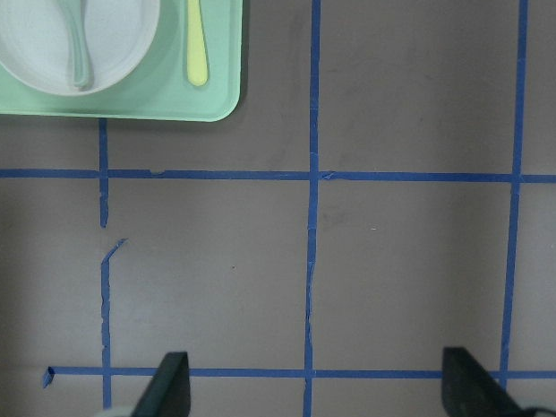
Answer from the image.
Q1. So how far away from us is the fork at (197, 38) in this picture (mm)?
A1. 474 mm

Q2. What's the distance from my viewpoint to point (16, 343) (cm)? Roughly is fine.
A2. 51 cm

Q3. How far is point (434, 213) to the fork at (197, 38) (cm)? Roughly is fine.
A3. 34 cm

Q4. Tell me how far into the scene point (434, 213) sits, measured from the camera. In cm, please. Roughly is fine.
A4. 49 cm

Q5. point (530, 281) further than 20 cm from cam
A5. yes

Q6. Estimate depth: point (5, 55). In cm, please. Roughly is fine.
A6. 48 cm

